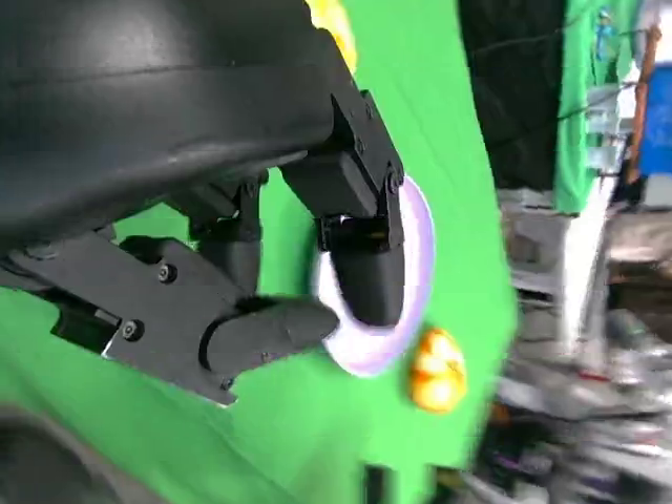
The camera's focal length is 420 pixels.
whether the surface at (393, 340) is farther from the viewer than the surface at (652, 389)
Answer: Nope.
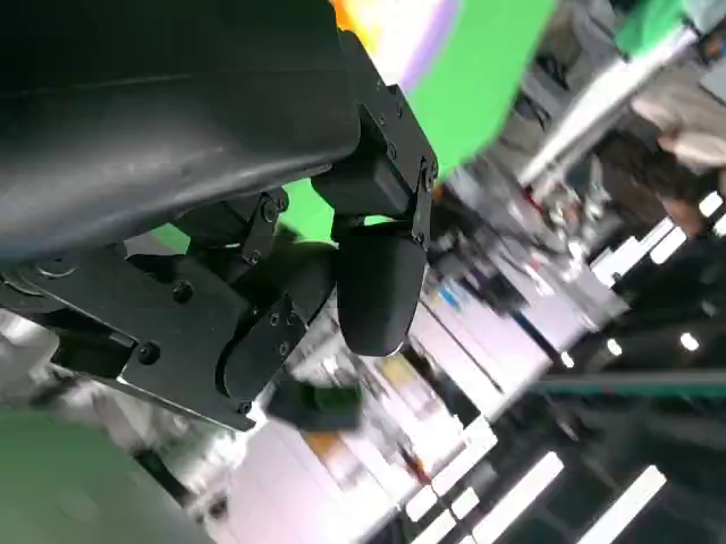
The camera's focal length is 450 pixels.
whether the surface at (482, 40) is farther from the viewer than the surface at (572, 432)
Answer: Nope.
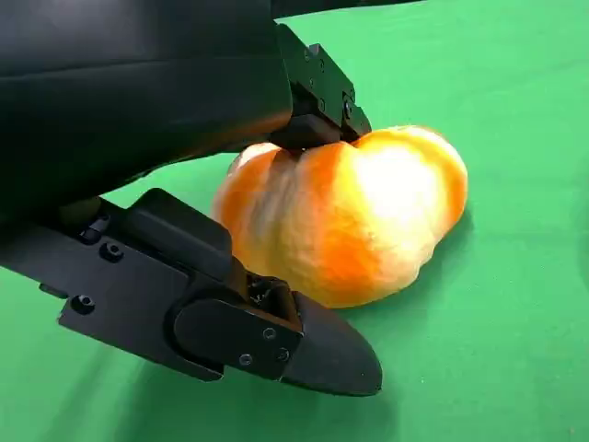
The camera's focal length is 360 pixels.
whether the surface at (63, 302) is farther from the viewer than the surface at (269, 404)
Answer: Yep.
